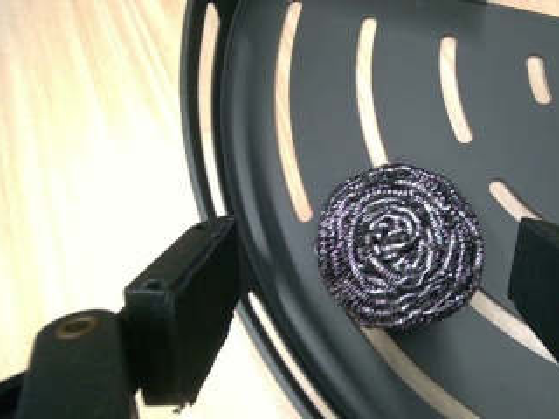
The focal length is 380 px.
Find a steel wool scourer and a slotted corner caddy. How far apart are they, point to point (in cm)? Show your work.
Steel wool scourer: at (400, 243), depth ≈ 12.1 cm
Slotted corner caddy: at (528, 112), depth ≈ 17.0 cm
Difference in the image plane ≈ 8.6 cm
Depth difference = 17.0 - 12.1 = 4.9 cm
Distance = √(difference in the image plane² + depth difference²) = √(8.6² + 4.9²) = 9.9 cm
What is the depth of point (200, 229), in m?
0.090
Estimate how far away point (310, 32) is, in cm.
19.1
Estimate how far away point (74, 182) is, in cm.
18.6
